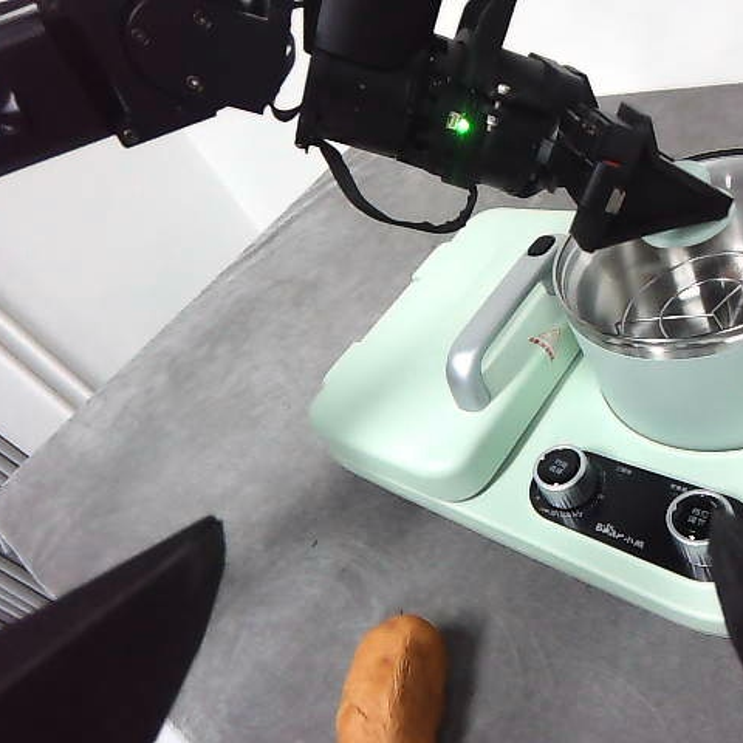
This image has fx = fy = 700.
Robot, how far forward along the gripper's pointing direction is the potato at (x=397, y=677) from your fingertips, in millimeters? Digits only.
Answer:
195
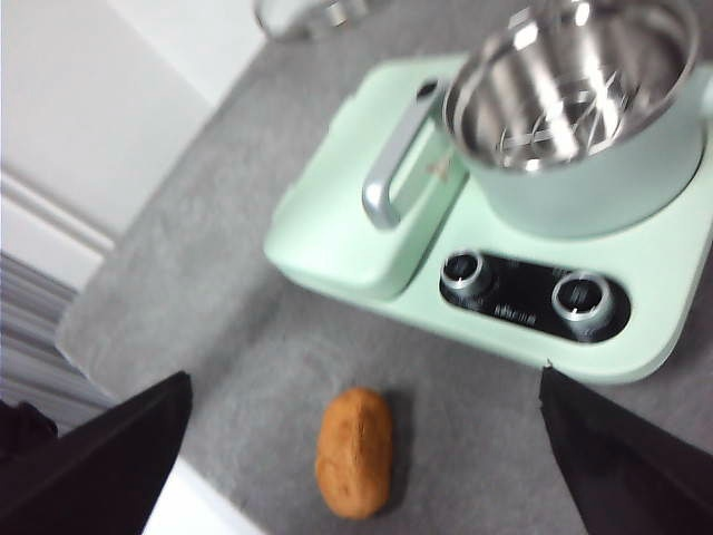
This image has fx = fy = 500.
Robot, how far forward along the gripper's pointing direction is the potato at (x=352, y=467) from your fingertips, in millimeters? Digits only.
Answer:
178
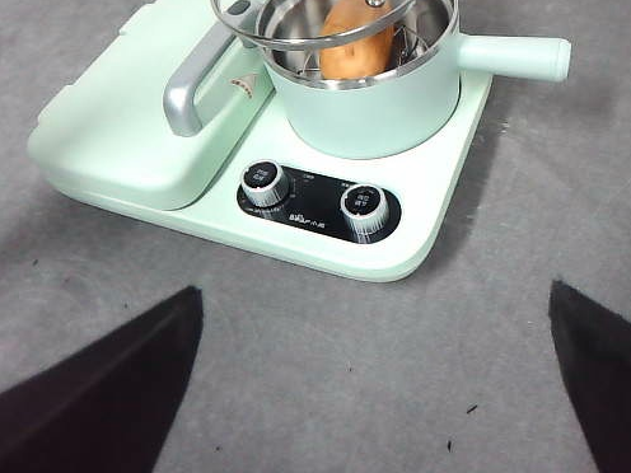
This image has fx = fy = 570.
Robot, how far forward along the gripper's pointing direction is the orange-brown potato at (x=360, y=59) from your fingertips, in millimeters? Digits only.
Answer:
321
